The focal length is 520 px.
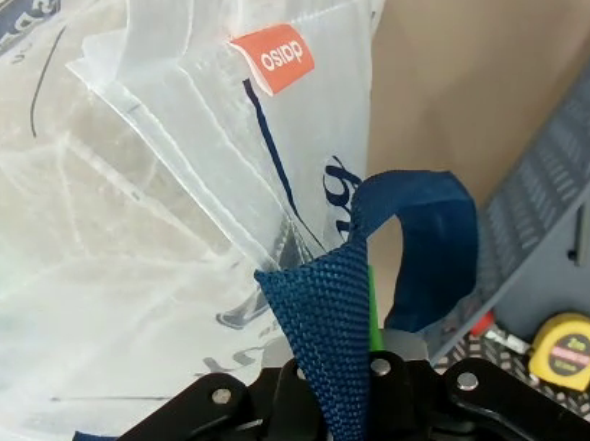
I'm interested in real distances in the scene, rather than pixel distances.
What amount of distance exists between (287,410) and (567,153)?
254 millimetres

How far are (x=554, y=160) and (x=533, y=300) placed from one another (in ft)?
0.457

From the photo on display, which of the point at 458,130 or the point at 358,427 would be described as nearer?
the point at 358,427

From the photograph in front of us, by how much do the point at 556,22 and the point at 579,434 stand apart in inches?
12.23

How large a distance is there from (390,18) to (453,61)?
5.2 centimetres

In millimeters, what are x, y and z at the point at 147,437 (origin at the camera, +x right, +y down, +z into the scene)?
(-27, 40, 88)

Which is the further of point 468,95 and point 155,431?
point 468,95

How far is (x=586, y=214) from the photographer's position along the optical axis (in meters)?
0.347

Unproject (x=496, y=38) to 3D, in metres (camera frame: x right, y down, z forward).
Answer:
(0.136, -0.120, 0.317)

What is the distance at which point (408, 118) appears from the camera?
34.9cm

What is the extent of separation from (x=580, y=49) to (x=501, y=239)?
0.144m

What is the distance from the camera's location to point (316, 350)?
9.9 cm

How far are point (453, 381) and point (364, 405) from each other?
0.062 feet

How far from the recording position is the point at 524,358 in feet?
1.327

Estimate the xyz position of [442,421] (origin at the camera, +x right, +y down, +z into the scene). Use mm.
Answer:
(29, 40, 96)

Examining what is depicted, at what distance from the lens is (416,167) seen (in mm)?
361

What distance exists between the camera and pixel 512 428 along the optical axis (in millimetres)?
84

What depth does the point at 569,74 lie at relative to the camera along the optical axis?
1.037 feet

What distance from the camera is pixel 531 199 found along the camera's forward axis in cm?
29.6

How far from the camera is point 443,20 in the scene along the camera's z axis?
1.051 ft
